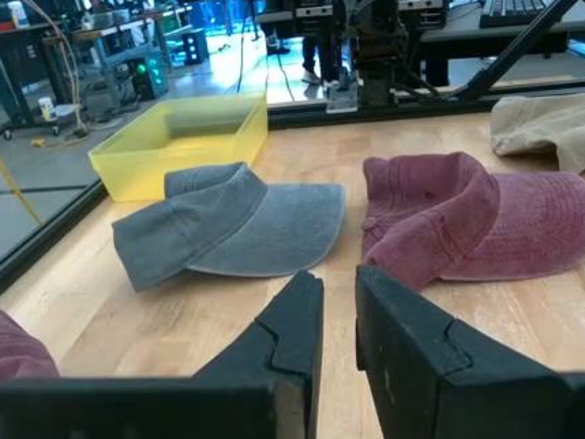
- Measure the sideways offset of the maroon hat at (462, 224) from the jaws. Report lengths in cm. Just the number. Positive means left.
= -12
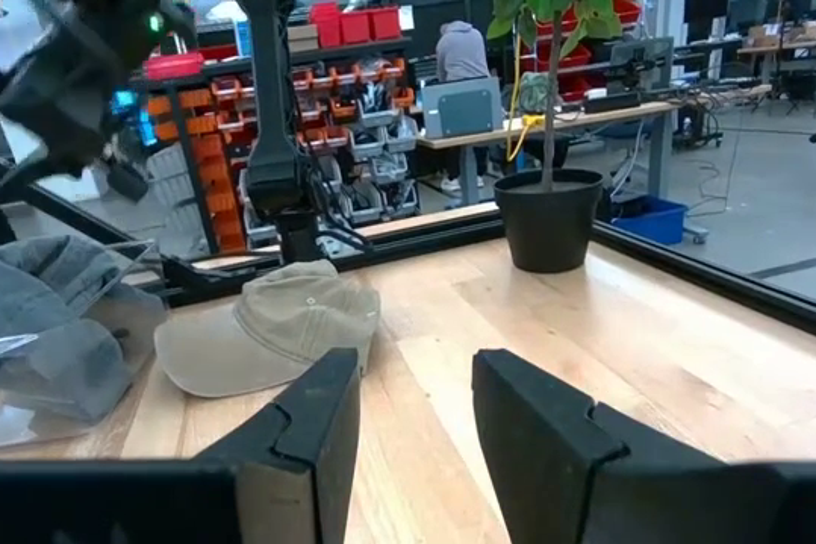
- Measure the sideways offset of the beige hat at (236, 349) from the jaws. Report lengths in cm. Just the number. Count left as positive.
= 12
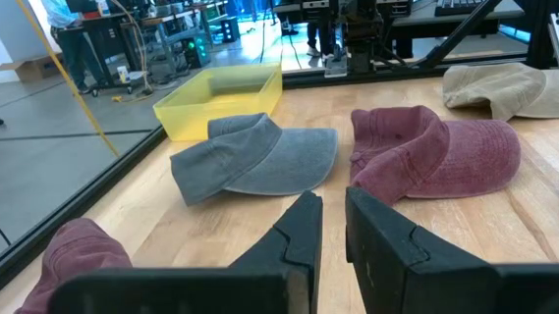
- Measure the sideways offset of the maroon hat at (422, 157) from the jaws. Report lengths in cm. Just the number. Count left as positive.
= -12
